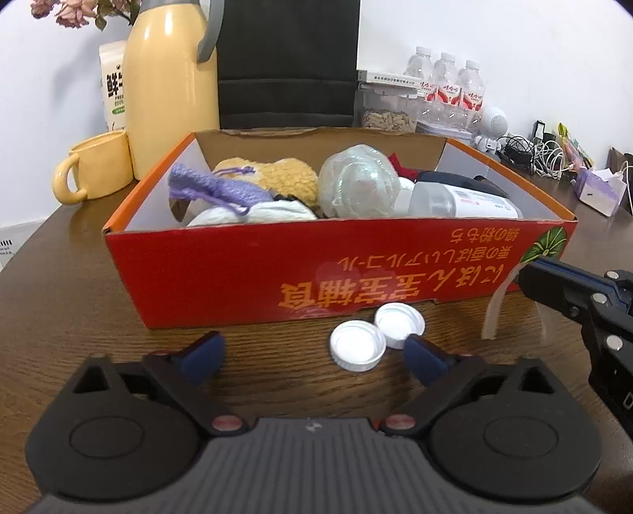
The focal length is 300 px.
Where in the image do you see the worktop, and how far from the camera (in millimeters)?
(71, 284), 188 millimeters

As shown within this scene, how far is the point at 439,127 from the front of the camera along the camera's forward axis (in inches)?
18.99

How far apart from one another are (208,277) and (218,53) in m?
0.446

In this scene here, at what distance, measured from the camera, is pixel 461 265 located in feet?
0.549

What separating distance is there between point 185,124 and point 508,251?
375 mm

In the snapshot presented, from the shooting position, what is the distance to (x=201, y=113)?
332 millimetres

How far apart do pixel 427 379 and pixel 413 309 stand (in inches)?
2.66

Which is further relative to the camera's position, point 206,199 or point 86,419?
point 206,199

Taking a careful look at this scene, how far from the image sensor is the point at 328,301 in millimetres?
166

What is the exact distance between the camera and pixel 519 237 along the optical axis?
0.529 ft

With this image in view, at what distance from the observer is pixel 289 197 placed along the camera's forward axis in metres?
0.221

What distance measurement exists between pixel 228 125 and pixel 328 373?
45.5 cm

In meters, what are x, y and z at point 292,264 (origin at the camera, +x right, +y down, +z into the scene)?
(-0.011, 0.000, 0.143)

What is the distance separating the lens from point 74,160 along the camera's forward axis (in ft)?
0.892

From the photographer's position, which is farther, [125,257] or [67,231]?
[67,231]

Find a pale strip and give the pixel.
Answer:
(496, 304)

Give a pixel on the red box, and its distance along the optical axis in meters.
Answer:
[300,273], 0.148 meters

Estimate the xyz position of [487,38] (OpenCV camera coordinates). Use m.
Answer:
(0.407, -0.533, 0.454)

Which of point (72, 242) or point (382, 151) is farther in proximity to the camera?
point (382, 151)

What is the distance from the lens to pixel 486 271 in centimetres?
17.6
